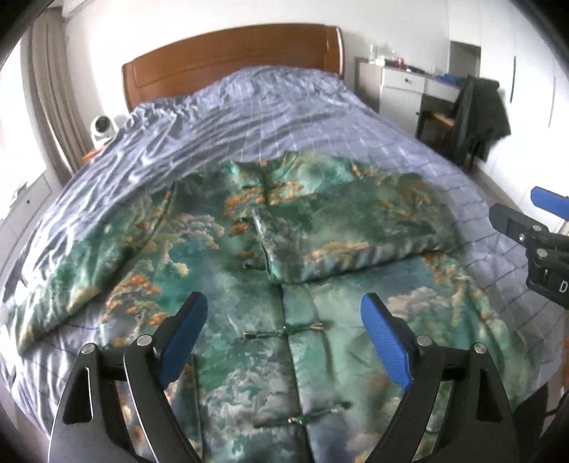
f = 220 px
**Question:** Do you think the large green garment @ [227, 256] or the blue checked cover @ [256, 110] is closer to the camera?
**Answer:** The large green garment is nearer the lens.

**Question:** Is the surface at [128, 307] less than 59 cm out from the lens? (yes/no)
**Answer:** yes

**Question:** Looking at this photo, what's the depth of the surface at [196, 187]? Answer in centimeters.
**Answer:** Looks like 42.8 cm.

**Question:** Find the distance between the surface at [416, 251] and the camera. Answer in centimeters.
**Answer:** The surface at [416, 251] sits about 28.1 cm away.

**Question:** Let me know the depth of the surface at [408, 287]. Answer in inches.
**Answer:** That's 9.6 in.

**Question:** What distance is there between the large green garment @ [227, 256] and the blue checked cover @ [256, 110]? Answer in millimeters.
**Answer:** About 932 mm, straight-line.

